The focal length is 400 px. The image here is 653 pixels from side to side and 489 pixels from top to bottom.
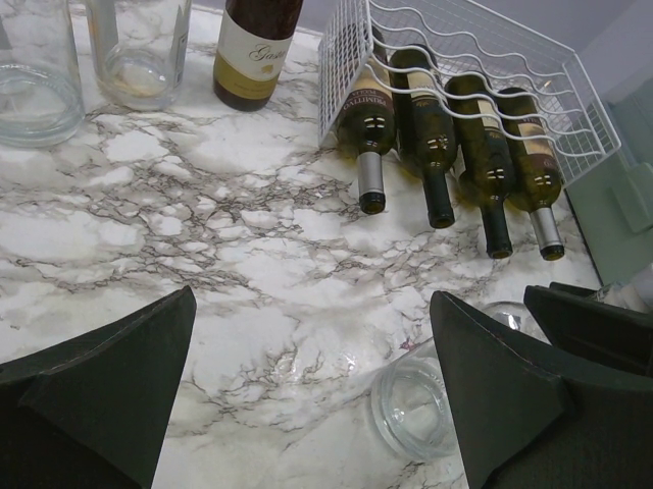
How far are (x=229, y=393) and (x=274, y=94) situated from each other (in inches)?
14.90

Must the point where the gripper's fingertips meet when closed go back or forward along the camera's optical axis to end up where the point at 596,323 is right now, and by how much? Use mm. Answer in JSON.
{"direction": "forward", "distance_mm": 78}

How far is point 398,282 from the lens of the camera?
459mm

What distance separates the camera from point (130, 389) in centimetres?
10.1

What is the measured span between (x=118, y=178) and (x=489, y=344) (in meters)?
0.39

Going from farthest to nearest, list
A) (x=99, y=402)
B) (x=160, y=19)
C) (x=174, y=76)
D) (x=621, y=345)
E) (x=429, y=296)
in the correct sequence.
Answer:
(x=429, y=296)
(x=174, y=76)
(x=160, y=19)
(x=621, y=345)
(x=99, y=402)

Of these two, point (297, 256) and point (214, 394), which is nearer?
point (214, 394)

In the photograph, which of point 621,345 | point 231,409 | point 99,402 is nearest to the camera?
point 99,402

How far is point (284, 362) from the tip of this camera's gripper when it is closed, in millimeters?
234

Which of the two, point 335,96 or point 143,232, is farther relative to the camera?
point 335,96

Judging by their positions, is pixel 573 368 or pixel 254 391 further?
pixel 254 391

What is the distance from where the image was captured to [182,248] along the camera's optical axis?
0.38 m

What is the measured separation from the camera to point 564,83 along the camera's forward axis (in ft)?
2.03

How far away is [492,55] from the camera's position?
58.5cm

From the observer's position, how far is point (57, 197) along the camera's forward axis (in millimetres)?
355

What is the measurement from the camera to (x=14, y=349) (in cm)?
29.1

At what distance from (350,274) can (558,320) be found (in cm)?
22.7

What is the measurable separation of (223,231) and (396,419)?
249 mm

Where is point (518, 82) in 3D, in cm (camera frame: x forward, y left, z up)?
(63.4, -30.2, 26.8)

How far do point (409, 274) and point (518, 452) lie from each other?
15.44 inches

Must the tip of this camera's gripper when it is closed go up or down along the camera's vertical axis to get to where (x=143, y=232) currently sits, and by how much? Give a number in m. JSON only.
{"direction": "up", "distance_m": 0.034}

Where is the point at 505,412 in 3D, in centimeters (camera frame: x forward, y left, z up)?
(8.8, -3.9, -3.6)

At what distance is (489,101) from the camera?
0.57 meters

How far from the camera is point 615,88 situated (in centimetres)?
62.8

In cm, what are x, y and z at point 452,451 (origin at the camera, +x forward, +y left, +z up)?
(38.6, -11.9, -19.7)

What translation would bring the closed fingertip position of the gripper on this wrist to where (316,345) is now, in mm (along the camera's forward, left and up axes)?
(235, 6, -74)

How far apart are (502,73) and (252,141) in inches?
16.57
